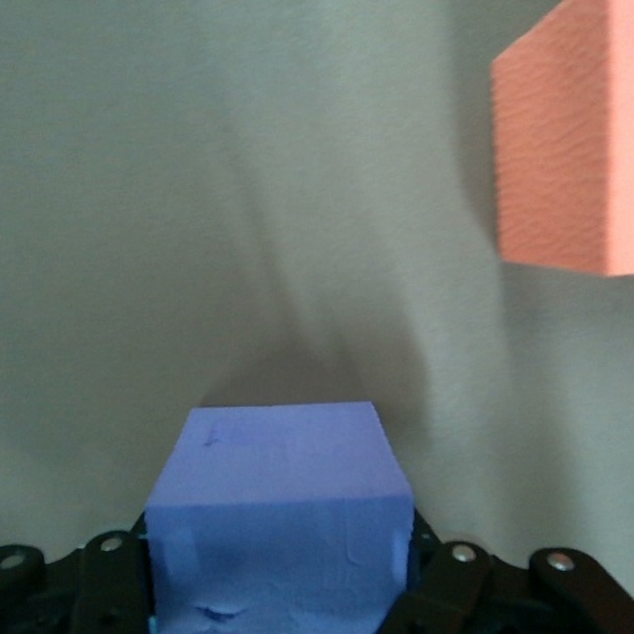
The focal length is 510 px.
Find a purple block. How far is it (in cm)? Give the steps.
Position in the image: (279, 507)
Opposite edges: (145, 518), (411, 518)
Span in pixels = 411 - 145 = 266 px
Actual span ≈ 5.9 cm
Distance = focal length * actual span / span in pixels = 510 * 5.9 / 266 = 11.3 cm
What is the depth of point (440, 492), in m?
0.176
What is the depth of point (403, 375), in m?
0.168
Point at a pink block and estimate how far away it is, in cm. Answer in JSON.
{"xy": [613, 98], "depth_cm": 9.8}
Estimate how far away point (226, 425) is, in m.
0.150
